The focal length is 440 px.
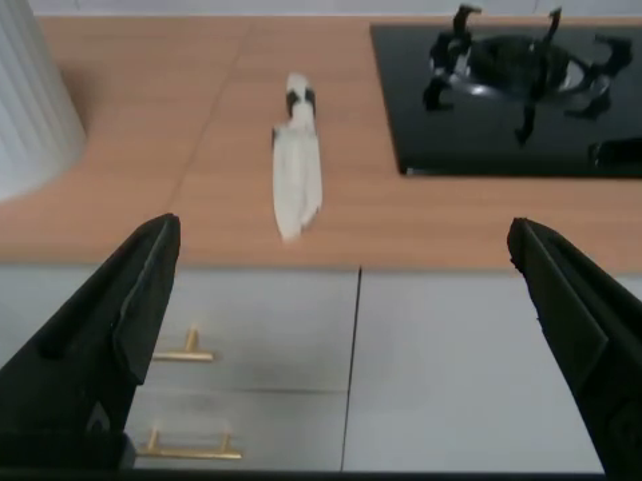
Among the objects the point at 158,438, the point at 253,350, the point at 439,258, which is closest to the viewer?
the point at 439,258

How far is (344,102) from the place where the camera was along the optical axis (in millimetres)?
479

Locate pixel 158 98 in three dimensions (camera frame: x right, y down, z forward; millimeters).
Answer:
(-183, -160, 490)

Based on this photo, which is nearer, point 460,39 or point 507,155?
point 507,155

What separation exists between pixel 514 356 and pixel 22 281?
472 mm

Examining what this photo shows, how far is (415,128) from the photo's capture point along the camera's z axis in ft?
1.419

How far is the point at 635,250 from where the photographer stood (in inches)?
13.06

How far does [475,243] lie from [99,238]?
11.16 inches

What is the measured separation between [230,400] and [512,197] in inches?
15.75

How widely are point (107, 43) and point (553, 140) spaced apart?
594 millimetres

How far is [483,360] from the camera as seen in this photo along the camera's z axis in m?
0.459

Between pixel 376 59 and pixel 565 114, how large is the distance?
23.6 centimetres

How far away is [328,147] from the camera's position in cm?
41.3

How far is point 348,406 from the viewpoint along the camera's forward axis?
0.547 m

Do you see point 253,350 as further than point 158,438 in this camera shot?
No

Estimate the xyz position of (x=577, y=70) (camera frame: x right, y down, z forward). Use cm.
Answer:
(31.4, -20.9, 53.7)

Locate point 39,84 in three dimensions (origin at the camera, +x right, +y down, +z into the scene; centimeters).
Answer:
(-23.2, -12.9, 35.5)

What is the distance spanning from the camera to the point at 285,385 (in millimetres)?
510

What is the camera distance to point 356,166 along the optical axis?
0.392 metres

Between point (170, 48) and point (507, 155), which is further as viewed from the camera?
point (170, 48)

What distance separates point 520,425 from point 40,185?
0.616m

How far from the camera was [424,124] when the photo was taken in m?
0.440

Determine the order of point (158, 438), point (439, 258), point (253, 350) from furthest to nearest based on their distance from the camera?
point (158, 438) > point (253, 350) > point (439, 258)
